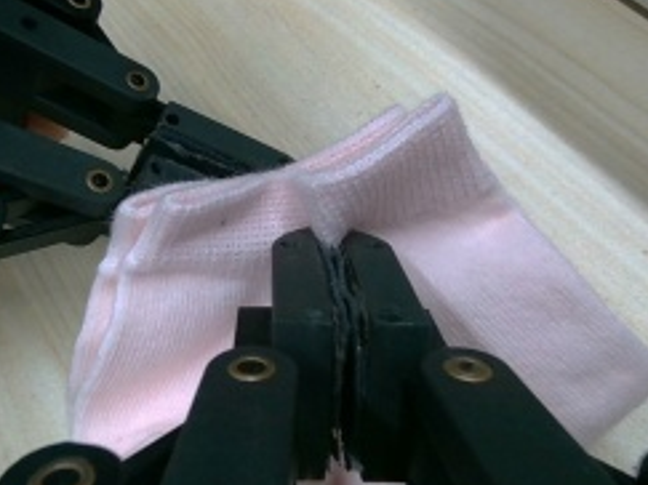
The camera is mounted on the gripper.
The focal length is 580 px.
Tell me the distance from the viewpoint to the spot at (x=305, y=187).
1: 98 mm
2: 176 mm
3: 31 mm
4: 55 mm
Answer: 1: 98 mm
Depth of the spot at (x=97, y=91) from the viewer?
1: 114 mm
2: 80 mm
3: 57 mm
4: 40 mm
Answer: 1: 114 mm
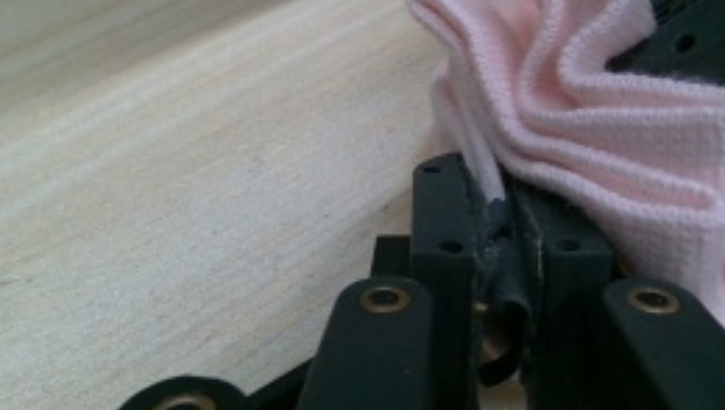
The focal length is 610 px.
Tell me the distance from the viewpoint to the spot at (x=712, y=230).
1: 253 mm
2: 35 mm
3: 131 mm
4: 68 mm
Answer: 4: 68 mm
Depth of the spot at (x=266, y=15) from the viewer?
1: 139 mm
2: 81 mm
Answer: 1: 139 mm
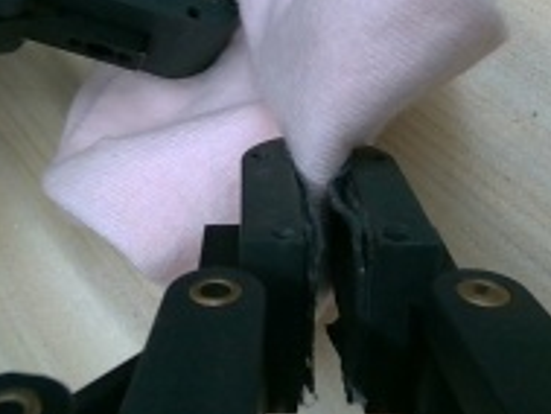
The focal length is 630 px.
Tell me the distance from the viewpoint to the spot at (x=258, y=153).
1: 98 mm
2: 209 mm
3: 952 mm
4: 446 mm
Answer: 1: 98 mm
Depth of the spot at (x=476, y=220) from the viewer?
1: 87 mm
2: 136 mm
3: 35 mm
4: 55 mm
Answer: 2: 136 mm
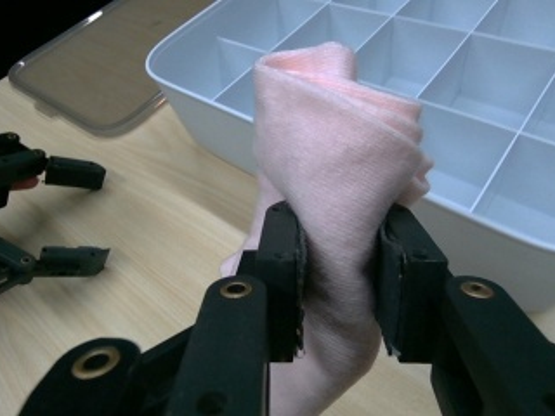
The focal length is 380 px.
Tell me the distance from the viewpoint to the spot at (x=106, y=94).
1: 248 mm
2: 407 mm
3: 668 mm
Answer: 2: 407 mm
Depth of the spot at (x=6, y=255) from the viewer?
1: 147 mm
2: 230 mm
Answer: 2: 230 mm
